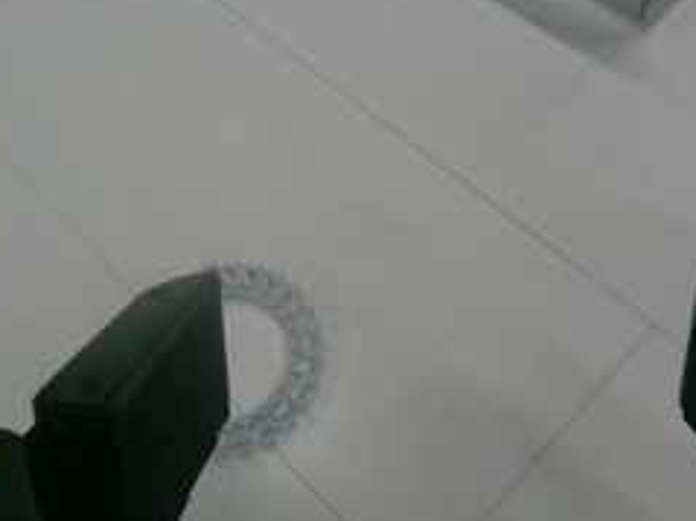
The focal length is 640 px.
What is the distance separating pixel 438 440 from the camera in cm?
16.4

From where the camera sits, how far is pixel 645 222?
177 millimetres

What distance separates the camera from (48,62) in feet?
0.794

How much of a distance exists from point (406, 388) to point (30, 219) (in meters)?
0.136

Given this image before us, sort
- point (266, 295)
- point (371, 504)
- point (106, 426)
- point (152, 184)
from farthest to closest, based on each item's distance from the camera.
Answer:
point (152, 184)
point (266, 295)
point (371, 504)
point (106, 426)

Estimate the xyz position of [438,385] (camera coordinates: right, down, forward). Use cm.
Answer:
(2.5, 3.4, 17.0)

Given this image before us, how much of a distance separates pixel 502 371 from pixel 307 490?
60 millimetres

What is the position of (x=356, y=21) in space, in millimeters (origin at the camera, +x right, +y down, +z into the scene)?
(4, -83, 224)

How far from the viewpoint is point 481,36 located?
21.2cm

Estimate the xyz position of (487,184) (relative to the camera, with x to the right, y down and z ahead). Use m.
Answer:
(0.043, -0.023, 0.190)

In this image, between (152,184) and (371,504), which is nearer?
(371,504)

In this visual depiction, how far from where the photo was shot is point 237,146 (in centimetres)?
21.2

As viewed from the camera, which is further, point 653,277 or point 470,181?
point 470,181

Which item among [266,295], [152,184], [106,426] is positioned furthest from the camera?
[152,184]

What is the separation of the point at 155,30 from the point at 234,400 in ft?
0.468

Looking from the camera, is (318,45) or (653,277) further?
(318,45)

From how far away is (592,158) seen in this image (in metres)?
0.188

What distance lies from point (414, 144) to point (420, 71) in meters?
0.028

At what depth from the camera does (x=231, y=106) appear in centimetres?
22.0

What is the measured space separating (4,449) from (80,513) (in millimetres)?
10

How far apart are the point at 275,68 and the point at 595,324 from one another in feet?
0.446

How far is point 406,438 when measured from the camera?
165 mm

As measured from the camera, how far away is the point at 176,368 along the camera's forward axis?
81 mm
